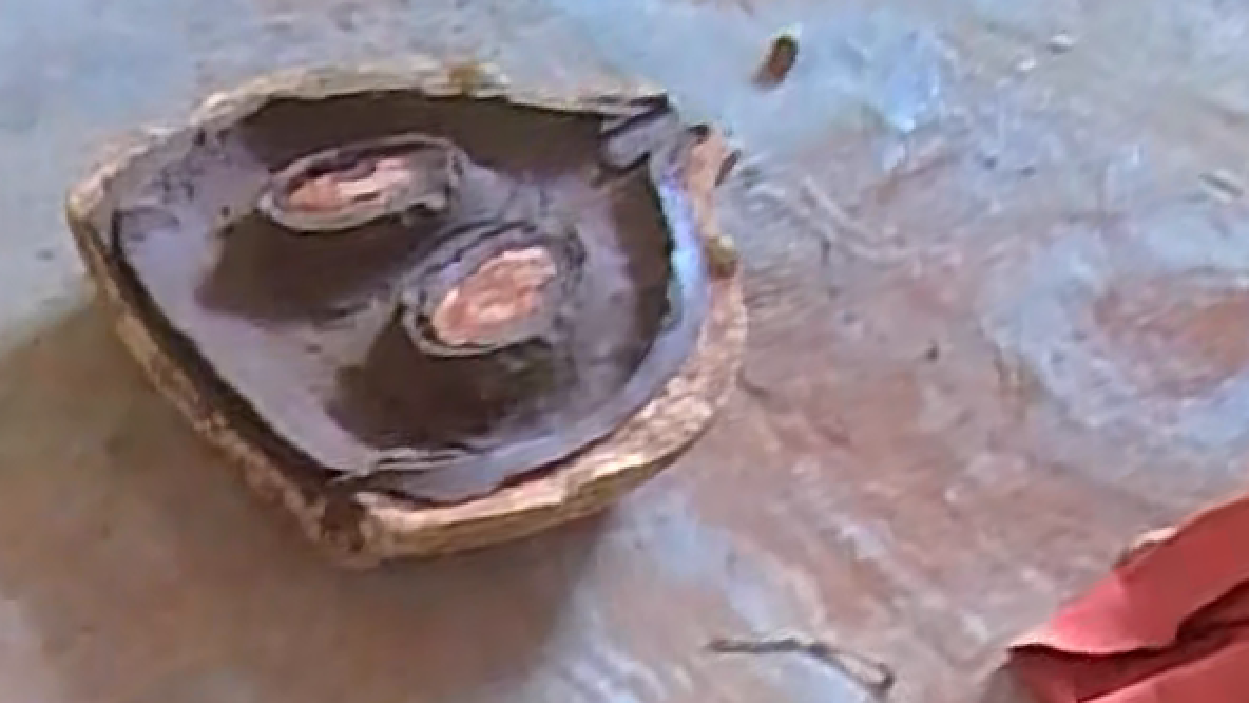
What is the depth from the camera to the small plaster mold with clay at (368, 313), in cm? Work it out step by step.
Opposite edges: (92, 287), (744, 287)
Actual size across the line of sight ~ 27.9 cm
Size in the image = 744 - 92 = 652 px
Focal length ~ 1520 px
Distance from the camera = focal length * actual size / size in the image = 1520 * 27.9 / 652 = 65.0 cm
